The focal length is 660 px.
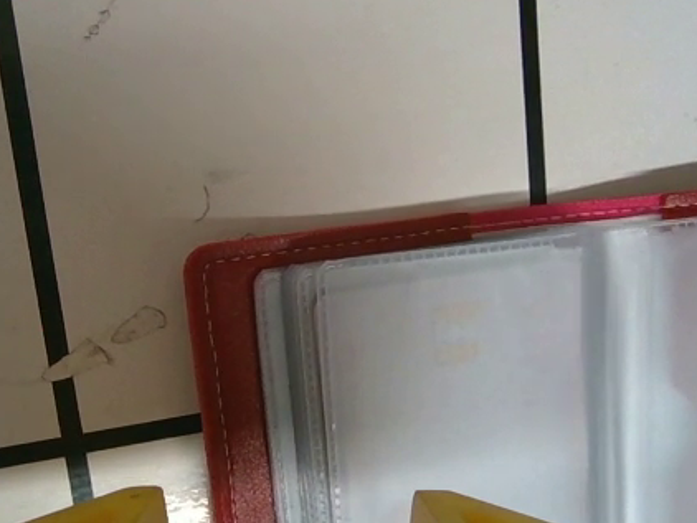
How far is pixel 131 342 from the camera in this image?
0.389 ft

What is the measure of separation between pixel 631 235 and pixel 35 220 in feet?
0.387

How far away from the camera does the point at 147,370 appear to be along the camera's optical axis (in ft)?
0.394

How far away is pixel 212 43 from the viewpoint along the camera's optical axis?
118mm

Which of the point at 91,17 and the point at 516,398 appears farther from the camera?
the point at 516,398

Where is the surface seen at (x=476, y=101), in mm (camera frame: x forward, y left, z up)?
(135, -25, 32)

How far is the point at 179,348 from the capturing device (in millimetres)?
121

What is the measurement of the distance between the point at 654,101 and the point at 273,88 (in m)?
0.084

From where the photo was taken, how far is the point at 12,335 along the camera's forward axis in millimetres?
112

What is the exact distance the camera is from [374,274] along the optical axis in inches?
4.79

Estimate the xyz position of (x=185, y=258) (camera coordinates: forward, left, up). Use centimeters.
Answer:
(12.0, 3.0, 0.1)

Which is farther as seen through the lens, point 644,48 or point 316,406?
point 644,48

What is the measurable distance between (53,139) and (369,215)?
60mm

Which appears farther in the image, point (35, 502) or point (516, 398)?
point (516, 398)

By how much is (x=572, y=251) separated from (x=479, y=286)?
21 mm

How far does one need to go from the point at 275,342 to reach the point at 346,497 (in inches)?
1.34

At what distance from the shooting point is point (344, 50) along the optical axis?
0.413 feet

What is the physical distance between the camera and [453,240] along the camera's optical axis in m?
0.135

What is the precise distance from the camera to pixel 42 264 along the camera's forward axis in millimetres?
112

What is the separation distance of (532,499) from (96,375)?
0.093 metres

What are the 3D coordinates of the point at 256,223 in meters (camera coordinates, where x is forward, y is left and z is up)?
(0.124, 0.018, 0.007)
